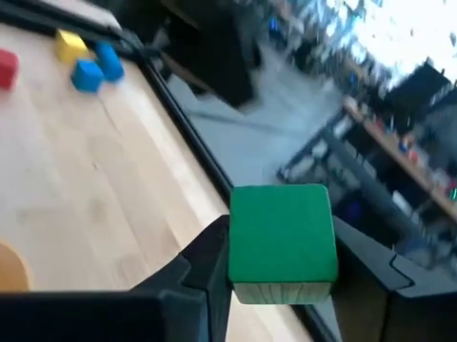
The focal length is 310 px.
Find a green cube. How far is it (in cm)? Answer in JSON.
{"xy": [282, 241], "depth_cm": 8.4}
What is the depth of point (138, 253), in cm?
30.4
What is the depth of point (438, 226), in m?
2.281
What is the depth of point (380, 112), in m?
2.867
